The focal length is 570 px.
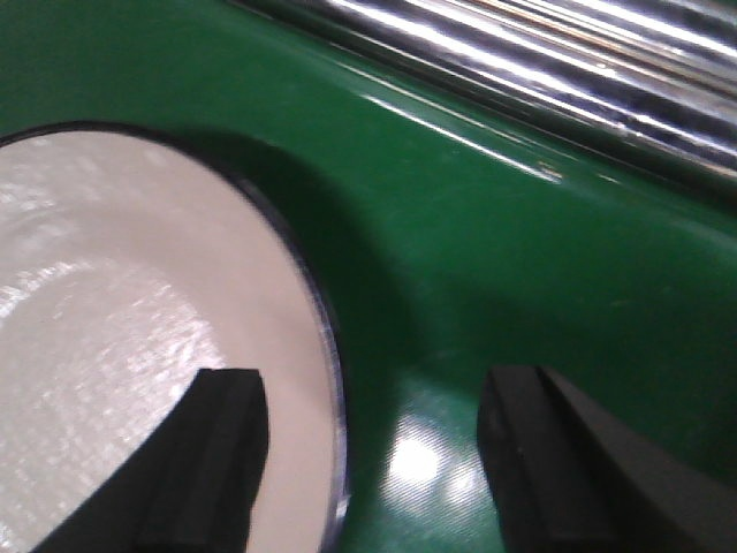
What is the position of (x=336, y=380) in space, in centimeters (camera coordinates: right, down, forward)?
(-0.9, 3.5, 16.8)

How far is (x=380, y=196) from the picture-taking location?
219mm

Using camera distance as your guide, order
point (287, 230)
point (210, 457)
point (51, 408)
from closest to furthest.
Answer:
point (210, 457), point (287, 230), point (51, 408)

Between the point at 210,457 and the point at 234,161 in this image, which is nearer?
the point at 210,457

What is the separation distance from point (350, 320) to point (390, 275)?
0.075 feet

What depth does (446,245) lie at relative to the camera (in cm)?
21.3

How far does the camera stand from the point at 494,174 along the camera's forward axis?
0.692ft

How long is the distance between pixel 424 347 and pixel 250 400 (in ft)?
0.400

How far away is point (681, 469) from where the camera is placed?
7.6cm

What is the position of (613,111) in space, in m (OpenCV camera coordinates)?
(0.084, -0.051, 0.196)

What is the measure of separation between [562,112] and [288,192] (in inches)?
4.20

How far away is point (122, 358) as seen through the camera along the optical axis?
0.227 metres

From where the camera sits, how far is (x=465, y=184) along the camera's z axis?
0.698ft

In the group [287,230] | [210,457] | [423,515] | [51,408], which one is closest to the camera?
[210,457]

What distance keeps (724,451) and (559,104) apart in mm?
129

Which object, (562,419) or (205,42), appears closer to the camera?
(562,419)

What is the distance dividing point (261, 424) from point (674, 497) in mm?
68

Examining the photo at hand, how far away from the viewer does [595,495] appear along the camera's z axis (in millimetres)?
77

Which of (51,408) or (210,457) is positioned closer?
(210,457)

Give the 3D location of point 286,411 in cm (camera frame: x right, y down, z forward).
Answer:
(-2.7, 5.2, 19.6)

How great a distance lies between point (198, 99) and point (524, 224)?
143 millimetres

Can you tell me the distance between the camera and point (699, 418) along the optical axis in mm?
192

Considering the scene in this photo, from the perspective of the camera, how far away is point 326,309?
0.576ft
